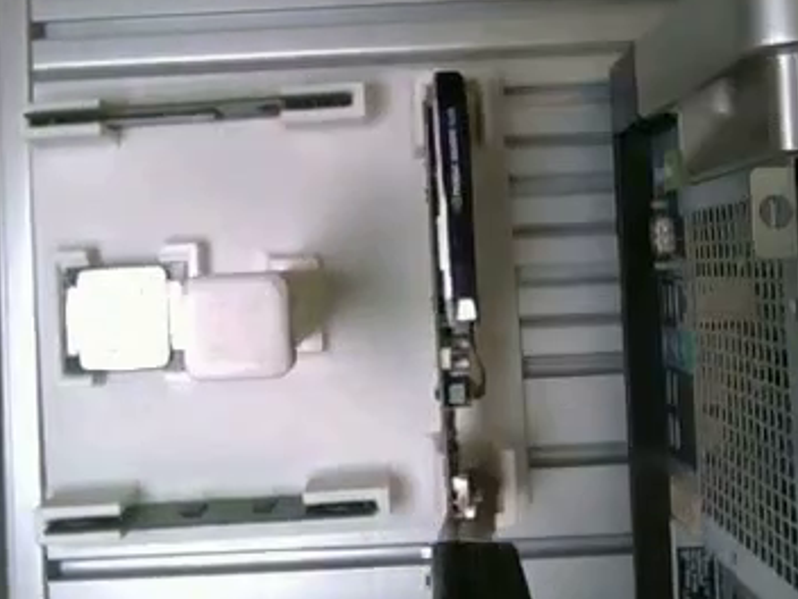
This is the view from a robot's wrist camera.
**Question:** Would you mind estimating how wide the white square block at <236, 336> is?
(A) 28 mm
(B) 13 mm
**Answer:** A

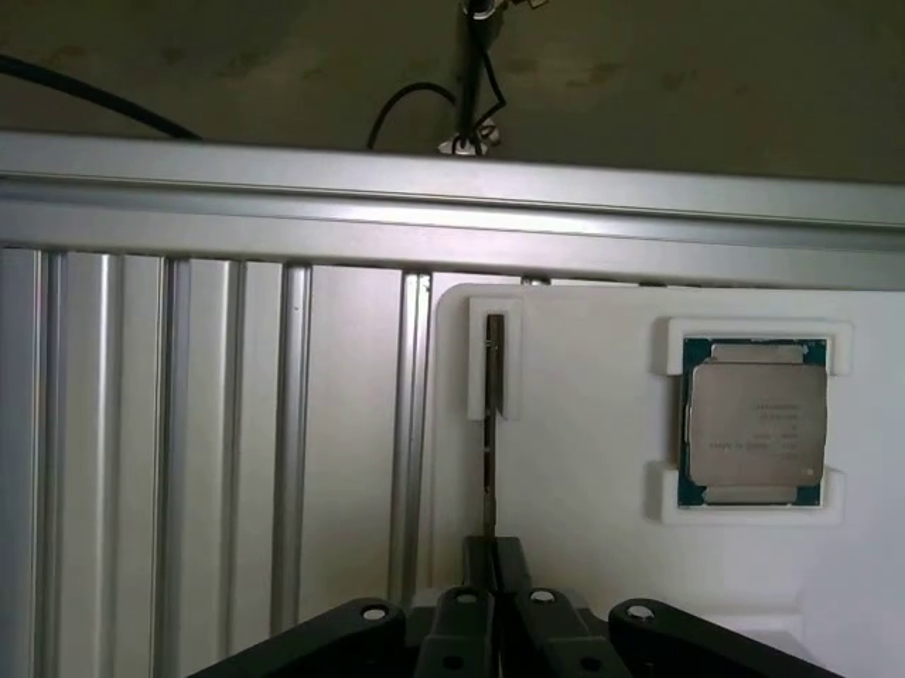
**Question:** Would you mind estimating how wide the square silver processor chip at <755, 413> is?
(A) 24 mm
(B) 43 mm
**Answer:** B

